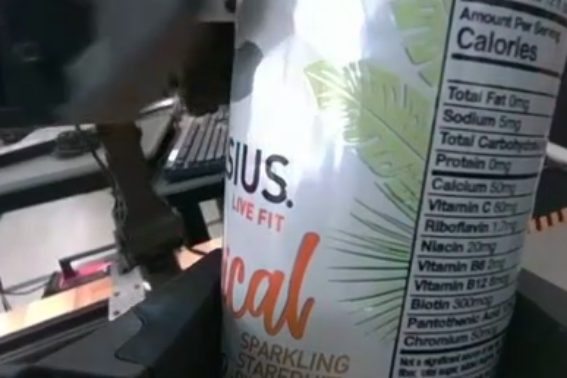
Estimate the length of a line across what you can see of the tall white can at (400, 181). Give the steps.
Physical size ≈ 4.8 cm
Edge pixels: (227, 172), (535, 189)
Size in the image = √((535 − 227)² + (189 − 172)²) = 308 px
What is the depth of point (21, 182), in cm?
92.1
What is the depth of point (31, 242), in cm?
299.0
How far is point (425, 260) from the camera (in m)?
0.067
